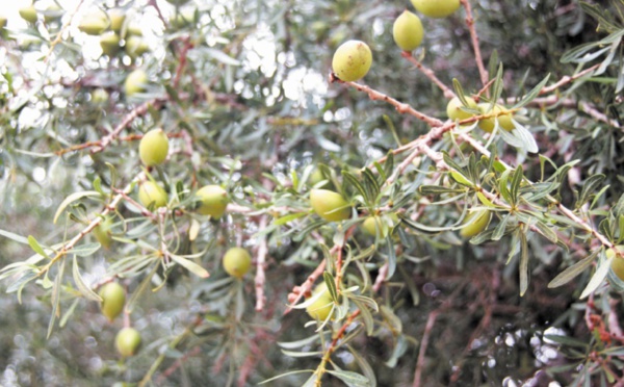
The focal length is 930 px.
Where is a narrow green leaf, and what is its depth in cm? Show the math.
Pixel: (573, 271)
Opposite edges: (549, 287), (599, 251)
Apparent span = sqrt((599 - 549)^2 + (287 - 251)^2) = 62 px
Actual span ≈ 3.4 cm
Depth = focal length * actual span / apparent span = 930 * 3.4 / 62 = 51.0 cm
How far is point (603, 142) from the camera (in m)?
0.67
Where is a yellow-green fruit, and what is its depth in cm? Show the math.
Pixel: (352, 60)
Opposite edges: (338, 78), (364, 43)
Apparent span = sqrt((364 - 338)^2 + (78 - 43)^2) = 44 px
Actual span ≈ 2.7 cm
Depth = focal length * actual span / apparent span = 930 * 2.7 / 44 = 57.1 cm
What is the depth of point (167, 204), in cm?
63.3
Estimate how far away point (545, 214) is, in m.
0.50
